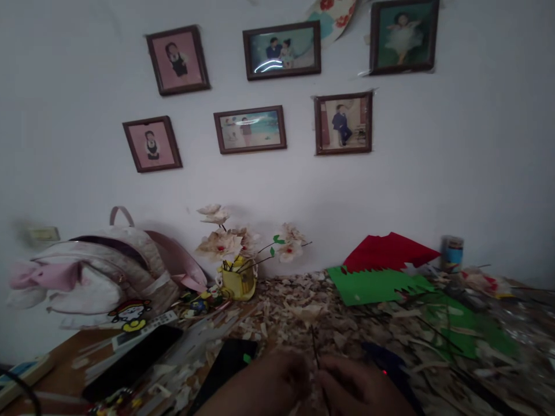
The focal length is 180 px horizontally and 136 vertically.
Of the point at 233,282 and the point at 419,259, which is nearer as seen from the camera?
the point at 233,282

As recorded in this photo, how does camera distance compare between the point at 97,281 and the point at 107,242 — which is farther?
the point at 107,242

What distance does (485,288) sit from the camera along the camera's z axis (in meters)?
0.40

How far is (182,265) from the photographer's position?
2.050 feet

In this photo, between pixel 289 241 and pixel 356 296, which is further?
pixel 356 296

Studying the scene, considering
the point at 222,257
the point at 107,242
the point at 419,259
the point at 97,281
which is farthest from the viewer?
the point at 419,259

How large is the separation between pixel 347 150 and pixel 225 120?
0.38 meters

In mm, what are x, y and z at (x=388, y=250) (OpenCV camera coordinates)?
(354, 180, 591)

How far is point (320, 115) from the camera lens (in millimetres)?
501

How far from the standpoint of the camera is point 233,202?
0.59 m

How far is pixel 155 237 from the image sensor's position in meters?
0.60

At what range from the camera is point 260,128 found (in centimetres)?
52.0

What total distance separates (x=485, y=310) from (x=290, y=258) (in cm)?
49.3

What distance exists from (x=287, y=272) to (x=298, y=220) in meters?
0.26

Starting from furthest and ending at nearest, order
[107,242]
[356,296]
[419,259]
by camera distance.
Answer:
[419,259], [107,242], [356,296]

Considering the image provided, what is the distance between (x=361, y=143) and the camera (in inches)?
20.15

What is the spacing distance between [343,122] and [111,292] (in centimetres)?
76.3

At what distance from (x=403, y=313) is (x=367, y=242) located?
0.784ft

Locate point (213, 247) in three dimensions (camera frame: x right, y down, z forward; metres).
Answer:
(-0.119, 0.096, 0.331)

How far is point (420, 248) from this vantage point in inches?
23.20

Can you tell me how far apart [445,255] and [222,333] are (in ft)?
2.21

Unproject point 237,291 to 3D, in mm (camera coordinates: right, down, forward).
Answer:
(-115, 316, 517)

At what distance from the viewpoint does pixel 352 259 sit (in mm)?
597
